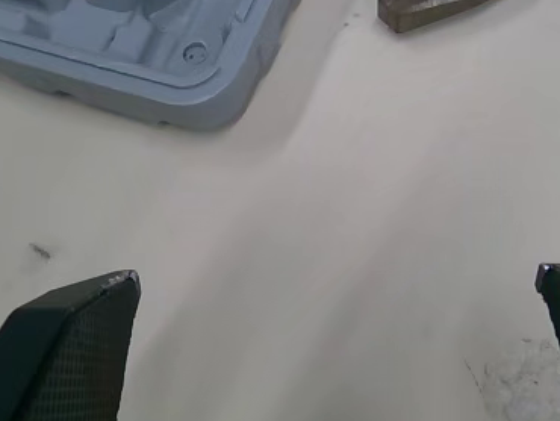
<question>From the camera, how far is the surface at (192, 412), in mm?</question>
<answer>144 millimeters</answer>
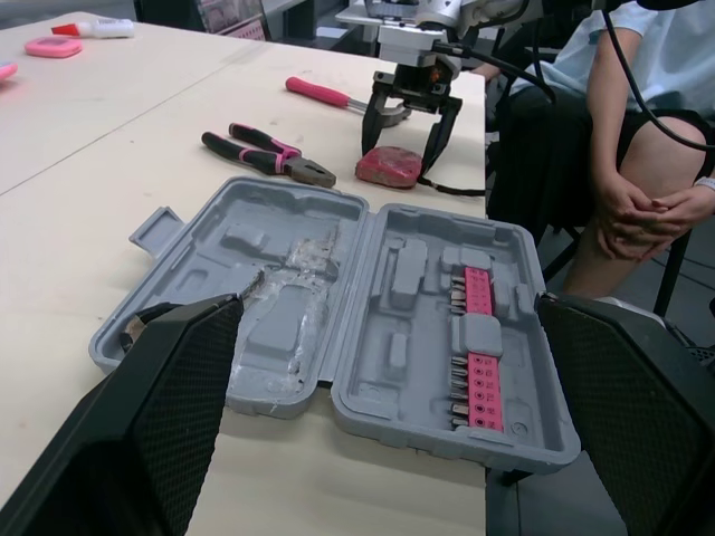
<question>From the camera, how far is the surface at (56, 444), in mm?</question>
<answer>56 millimeters</answer>
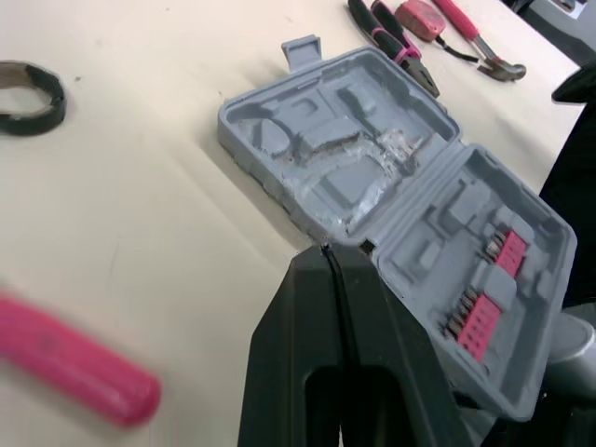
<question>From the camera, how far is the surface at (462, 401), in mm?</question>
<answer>199 millimeters</answer>
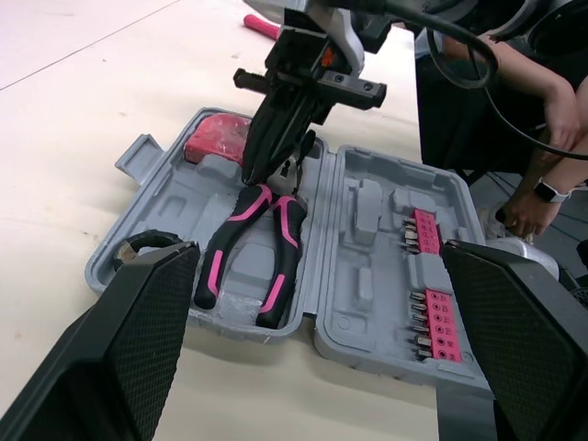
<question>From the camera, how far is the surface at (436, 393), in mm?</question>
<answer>200 millimeters</answer>
